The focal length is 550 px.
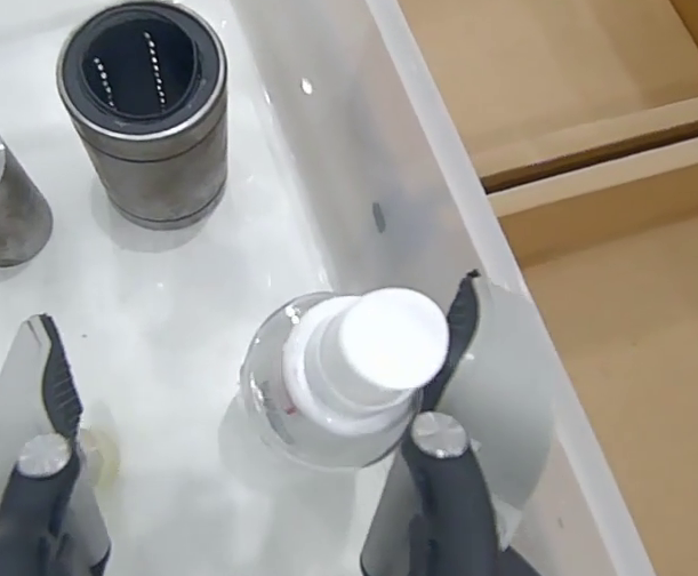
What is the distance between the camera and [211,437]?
20.1 centimetres

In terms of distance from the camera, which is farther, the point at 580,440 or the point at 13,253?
the point at 13,253

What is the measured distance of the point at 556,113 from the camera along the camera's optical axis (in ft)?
0.876

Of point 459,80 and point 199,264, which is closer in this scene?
point 199,264

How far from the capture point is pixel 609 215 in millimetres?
215

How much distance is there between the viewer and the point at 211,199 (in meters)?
0.213

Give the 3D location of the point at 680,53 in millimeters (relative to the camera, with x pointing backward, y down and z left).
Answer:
(-291, -116, -162)

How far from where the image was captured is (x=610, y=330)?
0.241 metres

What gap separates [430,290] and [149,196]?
0.335 ft

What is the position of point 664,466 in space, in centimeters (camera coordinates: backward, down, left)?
(-22.9, 7.1, -12.3)

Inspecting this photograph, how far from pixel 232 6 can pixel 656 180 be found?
0.629 feet

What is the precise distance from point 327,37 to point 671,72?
196 mm

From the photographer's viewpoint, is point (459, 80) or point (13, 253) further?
point (459, 80)

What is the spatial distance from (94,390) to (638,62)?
293 mm

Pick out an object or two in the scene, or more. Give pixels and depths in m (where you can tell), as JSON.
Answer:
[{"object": "small clear bottle", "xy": [350, 372]}, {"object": "linear bearing", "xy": [151, 118], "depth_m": 0.158}, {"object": "clear plastic bin", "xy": [404, 70]}]

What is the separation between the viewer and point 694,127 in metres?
0.197

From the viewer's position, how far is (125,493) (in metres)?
0.189

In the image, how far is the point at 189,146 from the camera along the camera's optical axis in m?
0.165
